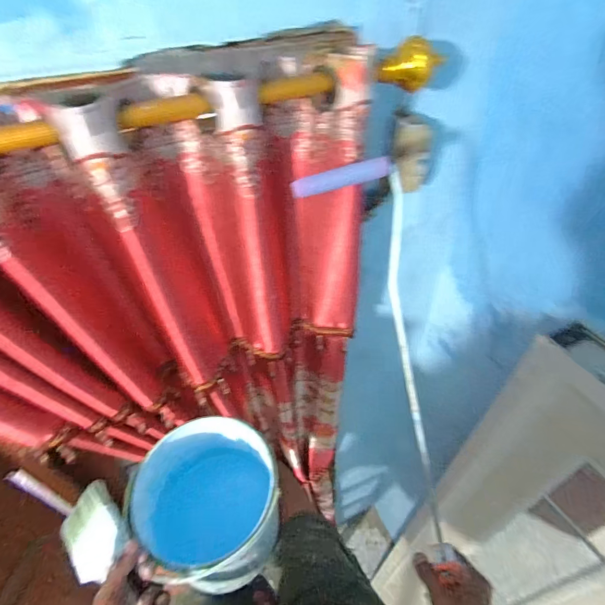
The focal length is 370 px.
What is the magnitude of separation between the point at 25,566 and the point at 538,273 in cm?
129.8

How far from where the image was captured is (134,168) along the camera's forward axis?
419 mm

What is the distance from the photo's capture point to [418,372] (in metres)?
1.201

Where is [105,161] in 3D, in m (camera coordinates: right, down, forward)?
(-0.207, -0.148, 0.385)

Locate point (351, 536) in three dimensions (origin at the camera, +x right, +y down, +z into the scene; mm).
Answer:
(289, 1371, 2150)

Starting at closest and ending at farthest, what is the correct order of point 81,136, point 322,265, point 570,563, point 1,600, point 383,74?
point 81,136 < point 383,74 < point 322,265 < point 1,600 < point 570,563

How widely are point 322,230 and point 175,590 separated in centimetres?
57.5

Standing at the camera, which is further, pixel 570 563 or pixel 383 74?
pixel 570 563

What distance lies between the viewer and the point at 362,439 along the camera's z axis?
2020mm

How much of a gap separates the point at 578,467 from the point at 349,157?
2.451 ft

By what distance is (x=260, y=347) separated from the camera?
2.354 ft

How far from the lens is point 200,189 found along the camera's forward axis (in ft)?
1.636

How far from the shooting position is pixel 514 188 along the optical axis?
2.284ft

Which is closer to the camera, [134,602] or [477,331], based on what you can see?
[134,602]

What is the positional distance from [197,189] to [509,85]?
56.7cm

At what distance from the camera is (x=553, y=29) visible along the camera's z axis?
56.1 centimetres

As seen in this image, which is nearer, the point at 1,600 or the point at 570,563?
the point at 1,600

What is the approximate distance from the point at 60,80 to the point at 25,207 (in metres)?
0.153

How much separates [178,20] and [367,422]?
188.4 cm

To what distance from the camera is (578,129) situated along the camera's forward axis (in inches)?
22.76

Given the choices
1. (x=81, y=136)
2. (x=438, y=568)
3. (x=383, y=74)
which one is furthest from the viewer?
(x=383, y=74)

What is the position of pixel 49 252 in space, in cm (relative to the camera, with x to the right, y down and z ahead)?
(-31.6, -6.3, 45.8)

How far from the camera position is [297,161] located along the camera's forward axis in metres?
0.526
